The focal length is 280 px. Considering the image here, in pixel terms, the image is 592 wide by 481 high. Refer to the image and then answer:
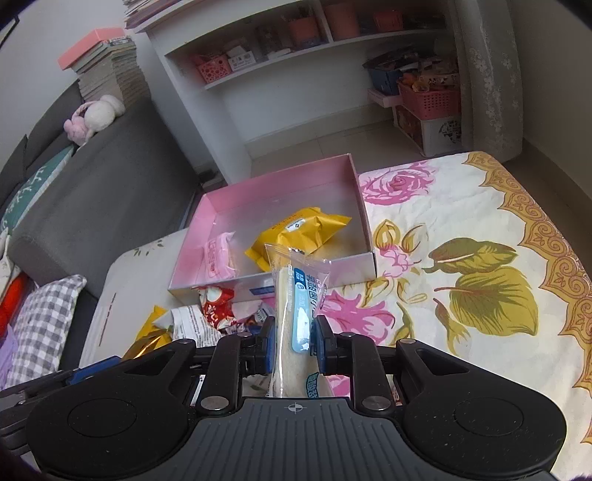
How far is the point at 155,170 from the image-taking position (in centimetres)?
84.5

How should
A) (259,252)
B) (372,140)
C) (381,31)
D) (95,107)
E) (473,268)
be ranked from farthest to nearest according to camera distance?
(372,140)
(381,31)
(95,107)
(259,252)
(473,268)

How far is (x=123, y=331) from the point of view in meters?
0.355

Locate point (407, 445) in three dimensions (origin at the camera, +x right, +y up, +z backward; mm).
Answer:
(22, -37, -41)

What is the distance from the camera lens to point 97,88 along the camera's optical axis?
2.066ft

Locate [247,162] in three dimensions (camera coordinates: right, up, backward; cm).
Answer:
(-21.5, 41.1, -115.3)

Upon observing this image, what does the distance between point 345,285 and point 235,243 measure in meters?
0.181

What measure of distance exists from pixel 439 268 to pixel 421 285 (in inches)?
1.16

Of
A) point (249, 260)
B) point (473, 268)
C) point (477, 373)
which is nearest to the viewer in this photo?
point (477, 373)

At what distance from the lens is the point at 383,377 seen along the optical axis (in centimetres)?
6.8

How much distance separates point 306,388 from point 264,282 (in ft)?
0.599

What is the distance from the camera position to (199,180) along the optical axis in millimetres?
1175

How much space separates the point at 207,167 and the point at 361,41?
2.882 ft

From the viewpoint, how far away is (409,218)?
1.054 feet

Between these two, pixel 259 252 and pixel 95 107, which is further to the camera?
pixel 95 107

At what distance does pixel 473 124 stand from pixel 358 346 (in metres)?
0.868

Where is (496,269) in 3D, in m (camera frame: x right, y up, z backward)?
(0.215, -0.015, -0.240)

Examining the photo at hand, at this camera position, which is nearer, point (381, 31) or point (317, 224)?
point (317, 224)

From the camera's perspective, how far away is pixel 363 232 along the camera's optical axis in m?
0.328

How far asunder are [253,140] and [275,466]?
1277 mm

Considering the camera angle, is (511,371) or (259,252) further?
(259,252)

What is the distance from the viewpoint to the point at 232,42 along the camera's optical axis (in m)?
0.729

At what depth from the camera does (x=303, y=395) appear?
0.358ft
